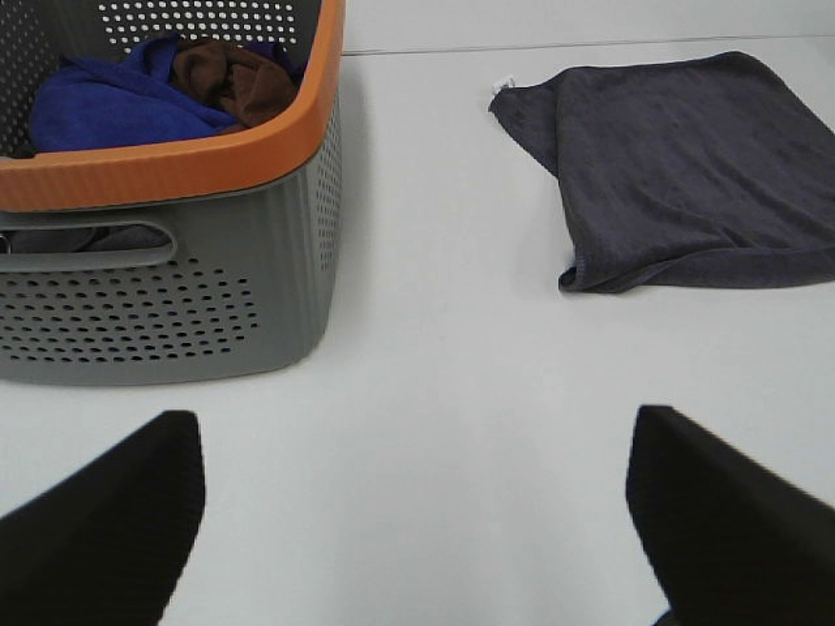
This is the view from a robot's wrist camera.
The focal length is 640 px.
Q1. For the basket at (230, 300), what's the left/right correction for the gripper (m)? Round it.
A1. 0.10 m to the left

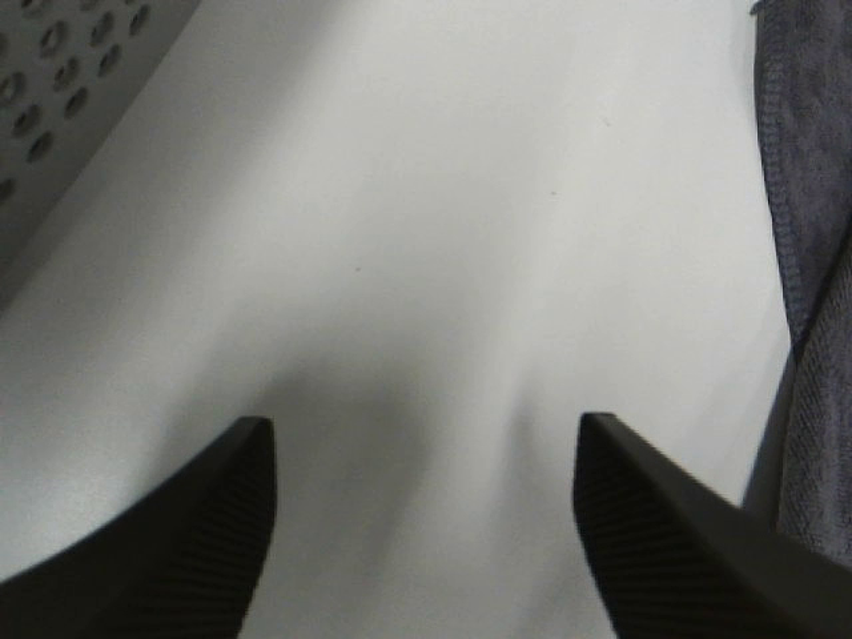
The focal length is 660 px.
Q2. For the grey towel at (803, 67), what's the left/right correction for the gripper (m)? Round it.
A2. 0.13 m to the right

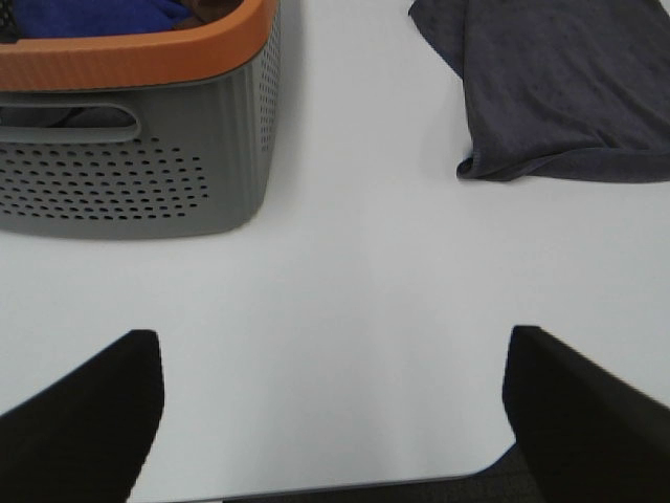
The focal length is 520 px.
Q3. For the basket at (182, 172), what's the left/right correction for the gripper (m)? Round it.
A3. 0.10 m to the left

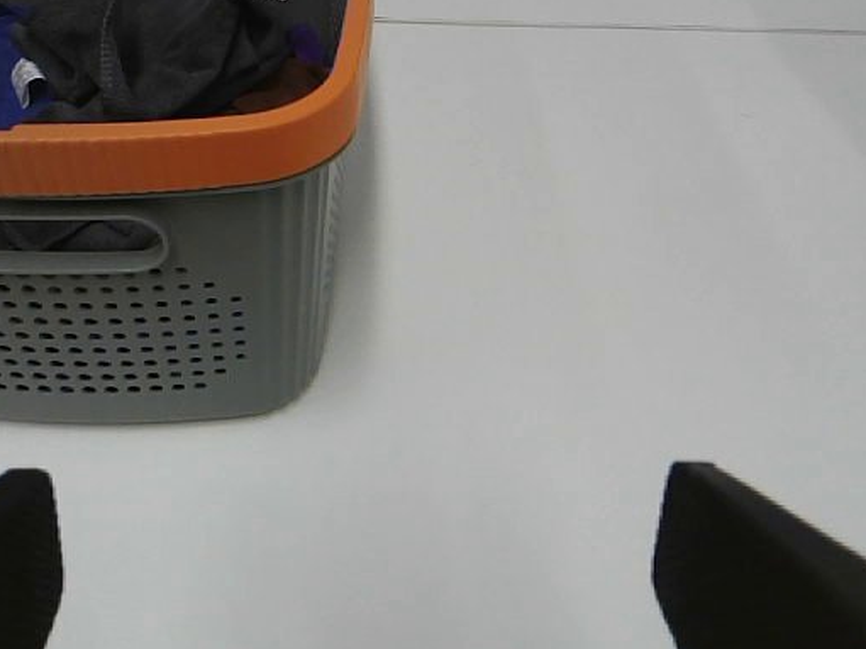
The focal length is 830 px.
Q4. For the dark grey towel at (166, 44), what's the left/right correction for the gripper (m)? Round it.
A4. 0.10 m to the left

